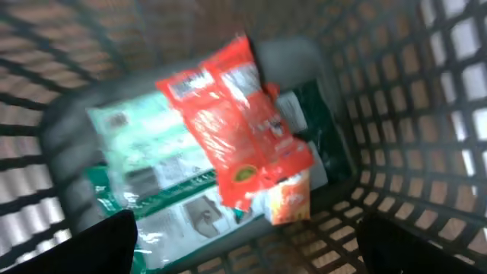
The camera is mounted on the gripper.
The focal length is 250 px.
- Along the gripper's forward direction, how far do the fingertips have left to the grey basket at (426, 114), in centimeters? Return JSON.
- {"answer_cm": 15.1}
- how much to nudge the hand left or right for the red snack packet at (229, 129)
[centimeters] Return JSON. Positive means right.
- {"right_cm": -1.6}
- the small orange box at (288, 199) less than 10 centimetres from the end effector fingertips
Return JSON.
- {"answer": false}
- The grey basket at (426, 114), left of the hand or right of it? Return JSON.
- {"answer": "right"}
